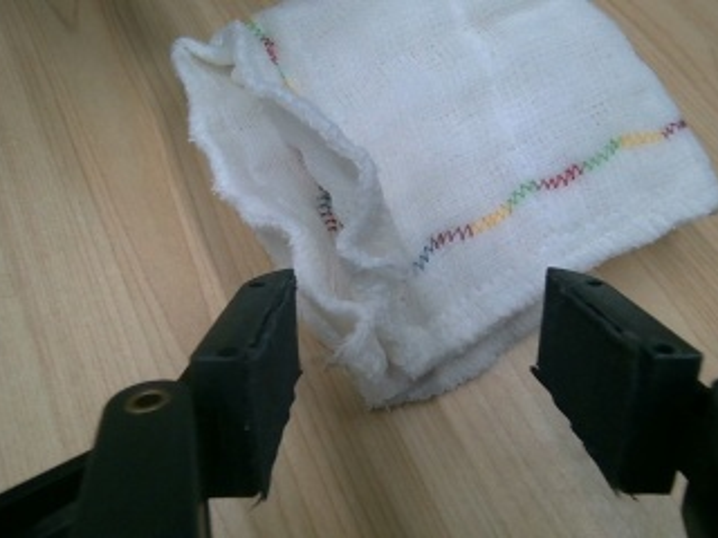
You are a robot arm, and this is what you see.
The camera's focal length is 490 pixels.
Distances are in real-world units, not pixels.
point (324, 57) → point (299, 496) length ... 12.5 centimetres
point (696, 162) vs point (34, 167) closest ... point (696, 162)
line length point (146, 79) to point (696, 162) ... 18.1 centimetres
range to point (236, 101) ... 13.6 centimetres
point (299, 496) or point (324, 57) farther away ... point (324, 57)
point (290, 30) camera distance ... 15.5 centimetres
